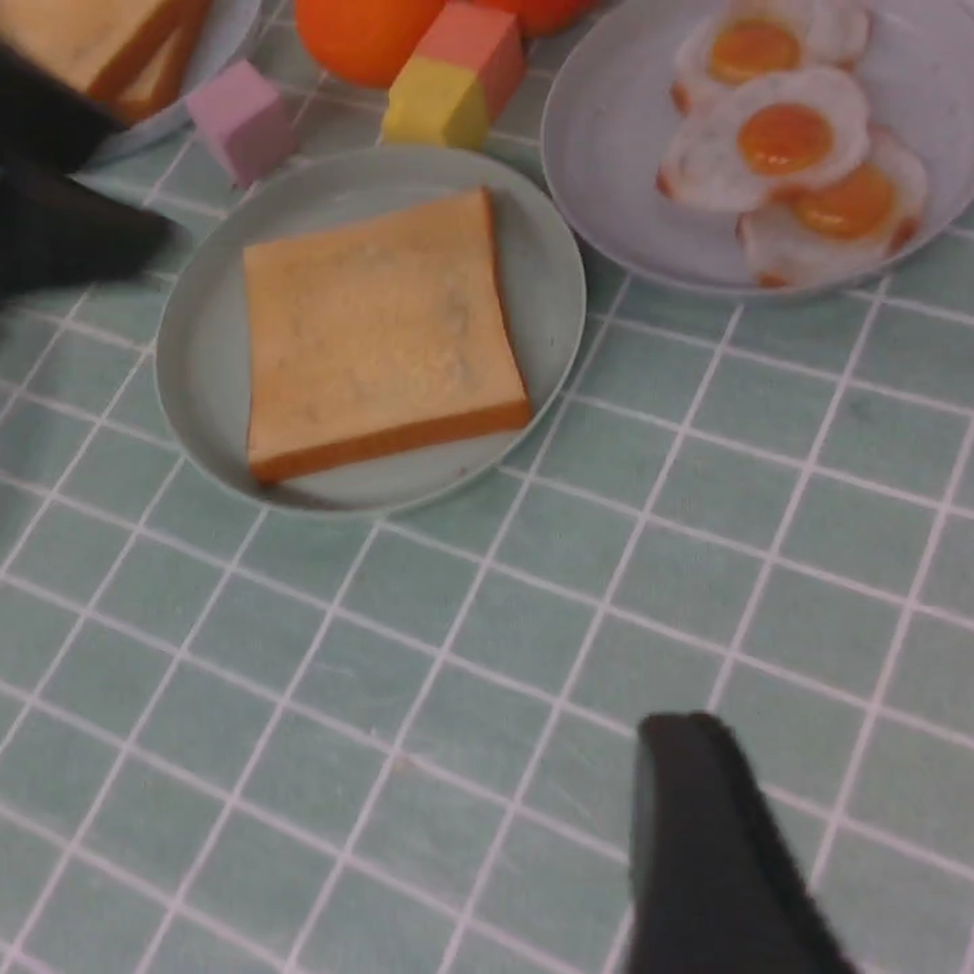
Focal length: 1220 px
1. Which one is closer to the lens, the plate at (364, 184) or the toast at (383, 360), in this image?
the toast
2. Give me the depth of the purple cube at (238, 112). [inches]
22.6 in
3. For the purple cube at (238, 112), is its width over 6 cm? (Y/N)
N
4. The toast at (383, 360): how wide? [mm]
105 mm
